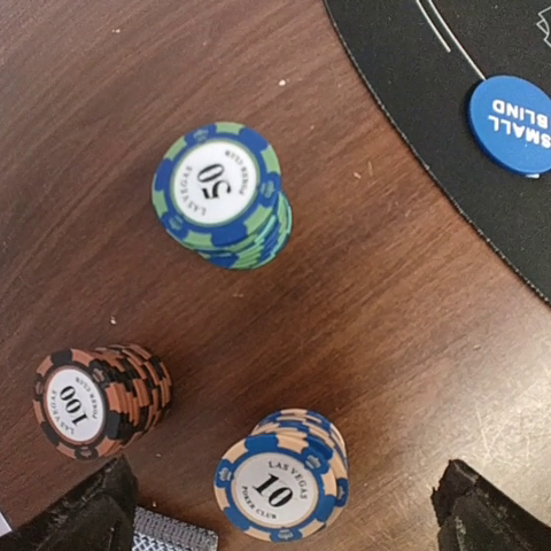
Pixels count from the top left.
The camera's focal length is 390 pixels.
Which way should the end effector shift to line up with the blue disc at x=517, y=123, left or right? Reply in plain English. -> The blue disc at x=517, y=123 is positioned to the gripper's right.
Project the fingertip-to-blue disc at x=517, y=123 vector onto the approach axis: how long is it? No need to be exact. Reply in plain English. -> The approach depth from the fingertips to the blue disc at x=517, y=123 is about 9 cm.
